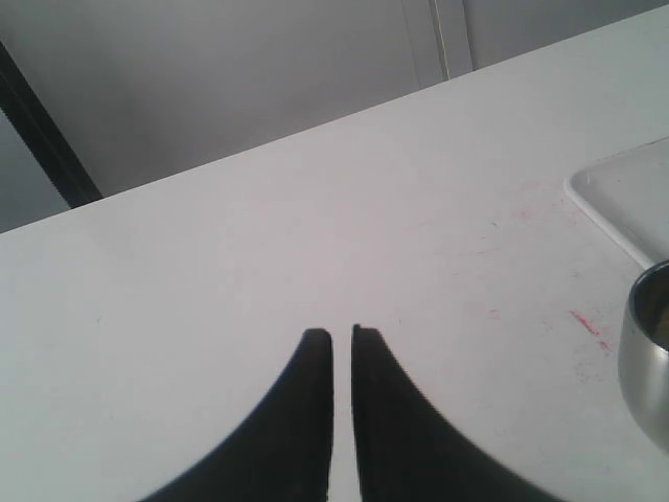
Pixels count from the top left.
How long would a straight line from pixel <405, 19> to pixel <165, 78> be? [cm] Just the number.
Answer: 41.0
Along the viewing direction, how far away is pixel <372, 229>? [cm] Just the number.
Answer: 49.7
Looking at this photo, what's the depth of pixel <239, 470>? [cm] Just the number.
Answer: 6.4
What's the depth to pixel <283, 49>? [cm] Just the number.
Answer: 85.7
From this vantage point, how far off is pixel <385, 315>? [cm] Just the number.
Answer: 42.1
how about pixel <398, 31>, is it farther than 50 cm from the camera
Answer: yes
